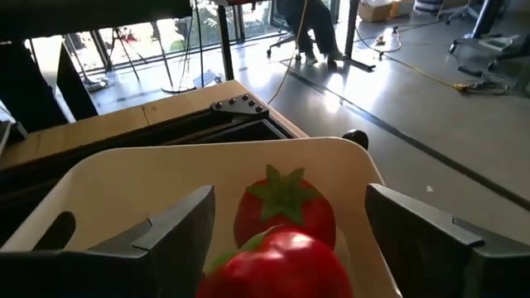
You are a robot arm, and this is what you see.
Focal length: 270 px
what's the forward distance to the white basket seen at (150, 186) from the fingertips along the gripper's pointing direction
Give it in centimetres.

7.8 centimetres.

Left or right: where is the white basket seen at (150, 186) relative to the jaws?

Pretty sure it's left.

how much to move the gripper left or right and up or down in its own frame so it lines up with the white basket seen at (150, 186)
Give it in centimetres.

It's 9.8 centimetres to the left and 3.8 centimetres down in the gripper's frame.

